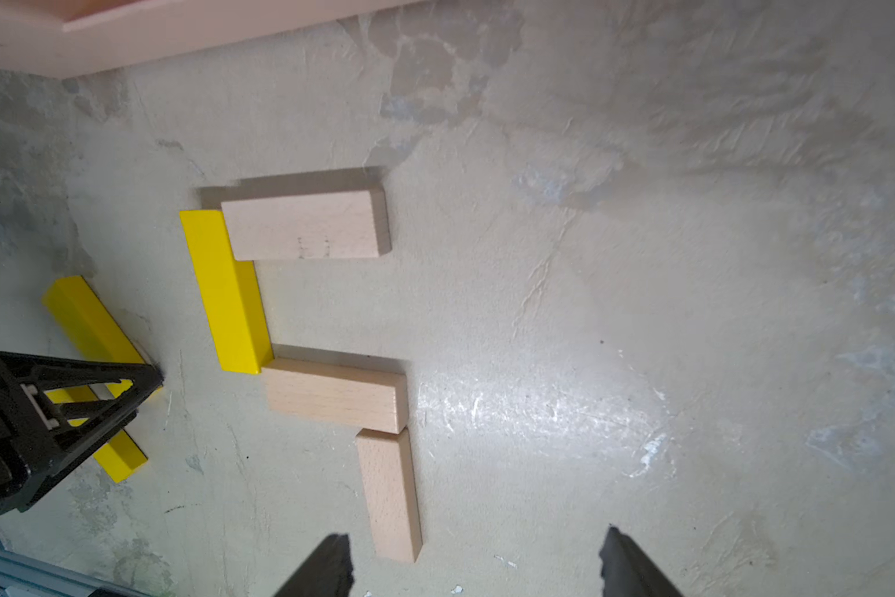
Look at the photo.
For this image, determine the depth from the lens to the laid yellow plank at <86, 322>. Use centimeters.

26.5 centimeters

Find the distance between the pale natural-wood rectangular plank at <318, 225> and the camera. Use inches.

7.7 inches

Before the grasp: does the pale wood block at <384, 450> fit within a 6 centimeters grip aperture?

yep

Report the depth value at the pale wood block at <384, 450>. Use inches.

9.2 inches

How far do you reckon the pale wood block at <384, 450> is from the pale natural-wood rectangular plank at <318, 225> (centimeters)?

12.3 centimeters

